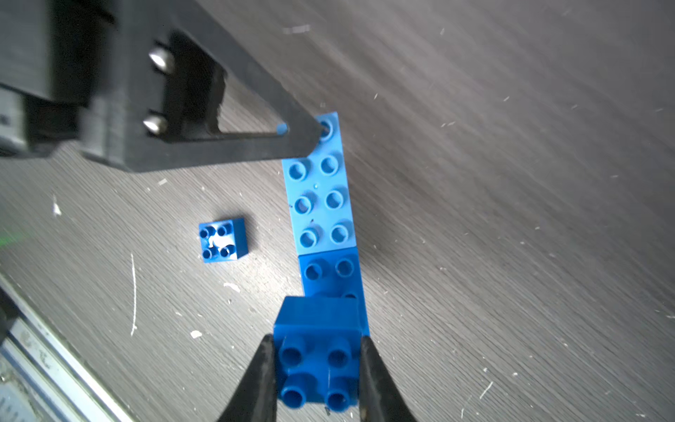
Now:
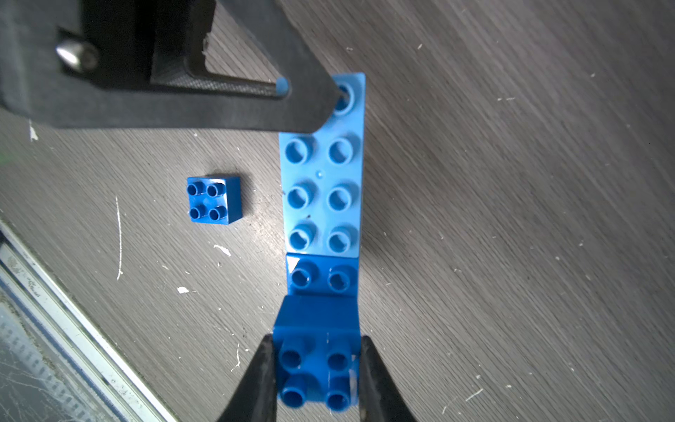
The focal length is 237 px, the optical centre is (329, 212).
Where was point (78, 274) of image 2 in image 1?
[92, 337]
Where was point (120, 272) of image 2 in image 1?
[134, 327]
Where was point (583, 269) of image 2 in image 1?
[546, 249]
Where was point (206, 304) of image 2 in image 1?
[219, 345]
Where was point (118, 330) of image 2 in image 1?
[130, 391]
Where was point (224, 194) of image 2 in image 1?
[232, 233]
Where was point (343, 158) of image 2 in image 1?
moved
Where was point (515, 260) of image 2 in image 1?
[489, 250]
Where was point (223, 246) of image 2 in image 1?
[233, 283]
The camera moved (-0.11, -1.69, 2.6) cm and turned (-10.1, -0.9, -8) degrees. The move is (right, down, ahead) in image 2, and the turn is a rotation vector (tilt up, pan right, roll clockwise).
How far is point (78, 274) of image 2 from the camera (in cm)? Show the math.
Match in image 1: (92, 337)
Lens distortion: small, but non-square pixels can throw off triangulation
Estimated depth ≈ 23.7 cm
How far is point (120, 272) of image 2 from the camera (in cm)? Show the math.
Match in image 1: (134, 327)
Lens distortion: small, but non-square pixels can throw off triangulation
Estimated depth ≈ 22.6 cm
